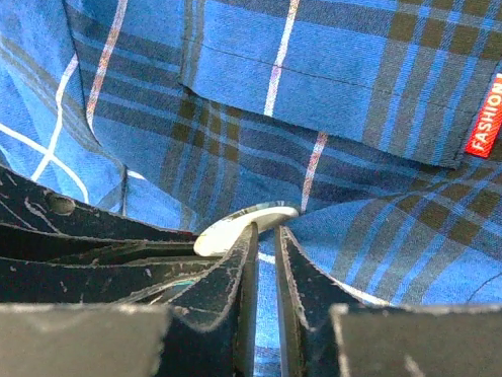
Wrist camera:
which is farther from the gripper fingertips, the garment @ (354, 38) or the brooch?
garment

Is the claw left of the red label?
yes

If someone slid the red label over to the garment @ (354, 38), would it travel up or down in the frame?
up

